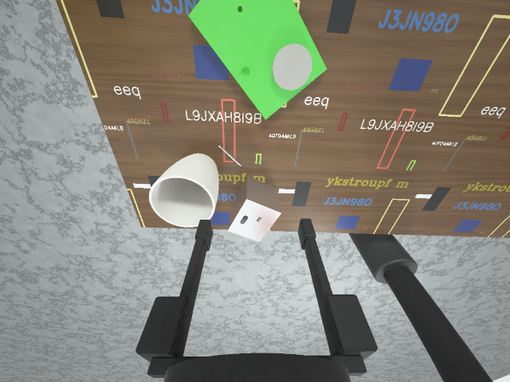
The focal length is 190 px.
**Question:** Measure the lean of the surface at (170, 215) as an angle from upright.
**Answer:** Approximately 1 degree.

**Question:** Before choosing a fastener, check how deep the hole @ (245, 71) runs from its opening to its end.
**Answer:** Approximately 0.4 cm.

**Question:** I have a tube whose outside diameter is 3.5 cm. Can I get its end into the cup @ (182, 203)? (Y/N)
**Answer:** Y.

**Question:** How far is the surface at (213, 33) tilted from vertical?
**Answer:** Approximately 90 degrees.

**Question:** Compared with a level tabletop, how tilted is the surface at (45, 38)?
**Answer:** Approximately 0 degrees.

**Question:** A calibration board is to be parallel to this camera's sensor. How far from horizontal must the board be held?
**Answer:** Approximately 33 degrees.

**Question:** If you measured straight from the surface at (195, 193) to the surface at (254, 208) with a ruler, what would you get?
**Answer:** Approximately 9.7 cm.

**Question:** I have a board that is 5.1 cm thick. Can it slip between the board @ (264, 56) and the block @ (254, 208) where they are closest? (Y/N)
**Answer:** Y.

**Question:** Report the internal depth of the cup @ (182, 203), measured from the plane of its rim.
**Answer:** Approximately 8.8 cm.

